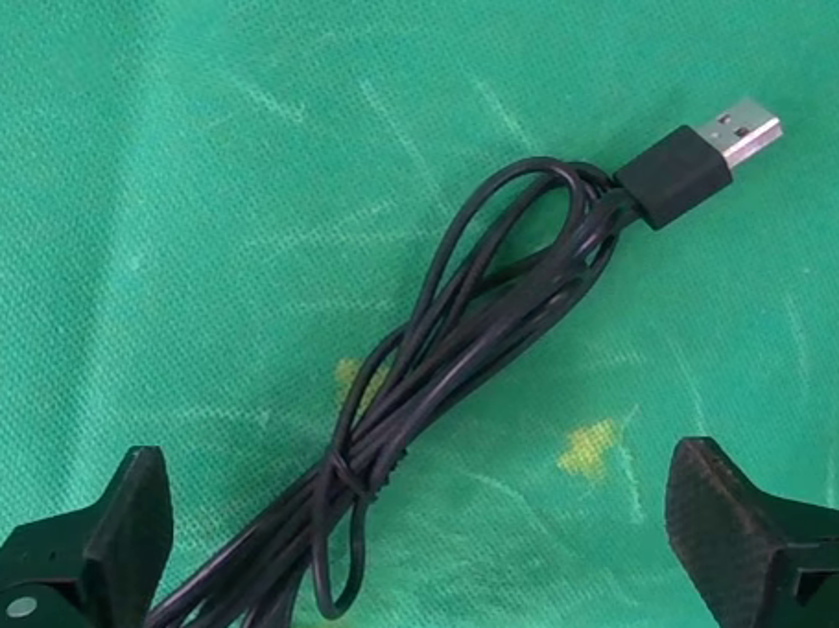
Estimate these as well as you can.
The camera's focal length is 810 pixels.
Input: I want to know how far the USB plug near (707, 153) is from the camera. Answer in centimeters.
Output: It's 16.3 cm away.
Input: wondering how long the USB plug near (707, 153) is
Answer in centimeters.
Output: Looks like 3.3 cm.
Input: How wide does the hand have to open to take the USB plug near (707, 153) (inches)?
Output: The USB plug near (707, 153): about 0.6 in.
